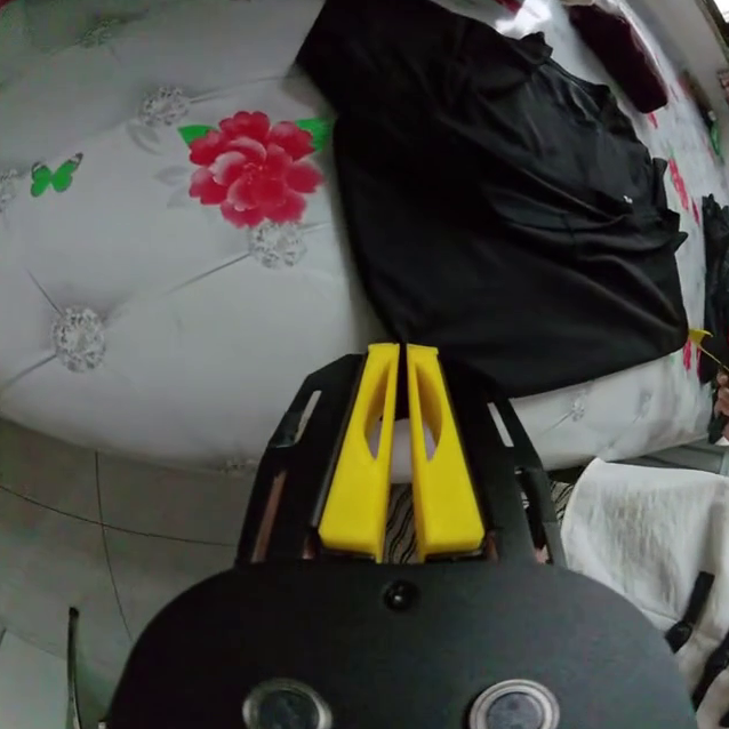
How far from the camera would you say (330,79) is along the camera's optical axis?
204 millimetres

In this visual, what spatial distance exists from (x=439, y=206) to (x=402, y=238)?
48mm

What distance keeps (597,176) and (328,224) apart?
0.384 metres

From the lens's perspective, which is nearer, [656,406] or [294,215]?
[294,215]

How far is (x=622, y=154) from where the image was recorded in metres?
0.343

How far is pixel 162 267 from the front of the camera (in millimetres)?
182

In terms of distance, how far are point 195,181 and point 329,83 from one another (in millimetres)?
137

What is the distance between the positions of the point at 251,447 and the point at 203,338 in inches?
3.17

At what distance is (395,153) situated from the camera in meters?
0.226

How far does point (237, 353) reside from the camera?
202 mm

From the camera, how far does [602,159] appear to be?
32.4 cm

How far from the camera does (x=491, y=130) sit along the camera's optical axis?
9.93 inches

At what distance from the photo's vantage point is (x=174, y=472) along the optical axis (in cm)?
21.4

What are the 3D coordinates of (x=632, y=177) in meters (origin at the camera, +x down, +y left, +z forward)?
(-0.311, -0.437, 0.354)

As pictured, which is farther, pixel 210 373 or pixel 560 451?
pixel 560 451

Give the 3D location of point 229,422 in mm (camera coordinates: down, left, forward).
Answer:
(39, 92, 207)

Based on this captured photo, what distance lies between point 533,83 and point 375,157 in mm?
285

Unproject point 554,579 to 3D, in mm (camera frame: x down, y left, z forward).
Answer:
(41, -33, 45)

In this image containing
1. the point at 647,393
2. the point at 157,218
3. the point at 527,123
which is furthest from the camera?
the point at 647,393

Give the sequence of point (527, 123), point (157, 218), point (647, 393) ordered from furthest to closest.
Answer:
point (647, 393)
point (527, 123)
point (157, 218)

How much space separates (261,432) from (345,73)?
0.293 m

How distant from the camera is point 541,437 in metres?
0.313
